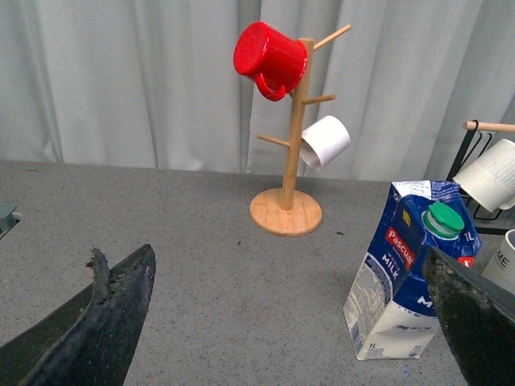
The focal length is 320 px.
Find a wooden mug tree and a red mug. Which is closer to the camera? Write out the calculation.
Wooden mug tree: at (283, 211), depth ≈ 56.8 cm
Red mug: at (267, 56), depth ≈ 37.2 cm
Depths: 37.2 < 56.8
Closer: red mug
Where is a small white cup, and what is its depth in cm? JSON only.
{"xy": [326, 138], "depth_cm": 49.5}
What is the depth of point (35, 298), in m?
0.402
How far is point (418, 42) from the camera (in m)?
0.545
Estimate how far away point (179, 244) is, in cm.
50.1
